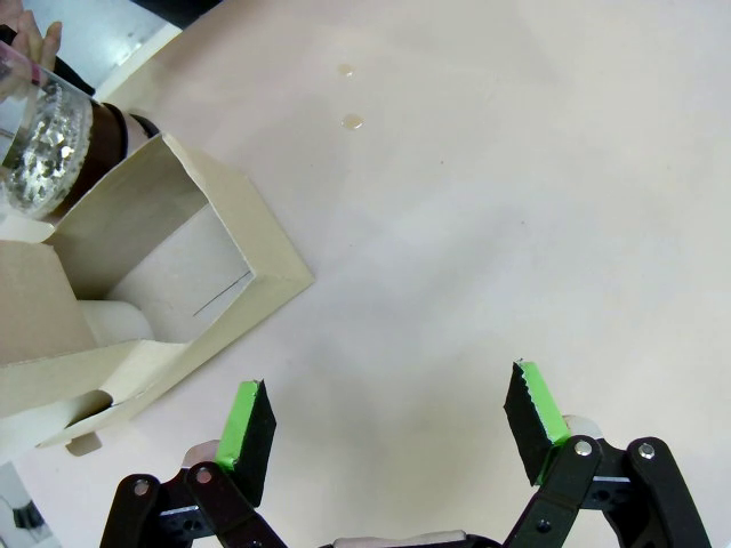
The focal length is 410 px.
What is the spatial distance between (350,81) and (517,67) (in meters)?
0.11

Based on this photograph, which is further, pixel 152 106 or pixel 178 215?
pixel 152 106

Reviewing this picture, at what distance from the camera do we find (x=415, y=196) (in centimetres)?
24.4

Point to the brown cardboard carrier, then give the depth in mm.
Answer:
(150, 287), 267 mm

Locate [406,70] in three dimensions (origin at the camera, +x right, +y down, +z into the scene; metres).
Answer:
(0.027, -0.139, 0.249)

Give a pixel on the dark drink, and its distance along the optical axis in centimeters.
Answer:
(109, 136), 20.8 centimeters

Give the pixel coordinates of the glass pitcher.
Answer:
(46, 160)

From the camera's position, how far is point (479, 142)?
24.0cm

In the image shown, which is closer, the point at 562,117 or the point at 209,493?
the point at 209,493

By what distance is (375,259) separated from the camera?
0.25m

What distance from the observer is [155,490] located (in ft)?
0.27

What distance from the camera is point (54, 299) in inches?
6.05

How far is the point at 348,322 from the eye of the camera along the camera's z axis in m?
0.25

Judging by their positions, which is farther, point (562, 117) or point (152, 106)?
point (152, 106)

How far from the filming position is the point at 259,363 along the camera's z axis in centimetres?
25.2

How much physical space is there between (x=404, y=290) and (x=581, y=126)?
0.16 meters

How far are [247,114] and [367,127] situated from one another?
86 millimetres

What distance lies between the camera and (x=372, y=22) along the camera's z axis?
0.834ft

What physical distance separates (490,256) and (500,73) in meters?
0.12

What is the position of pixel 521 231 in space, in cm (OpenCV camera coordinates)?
(9.3, -2.9, 23.4)
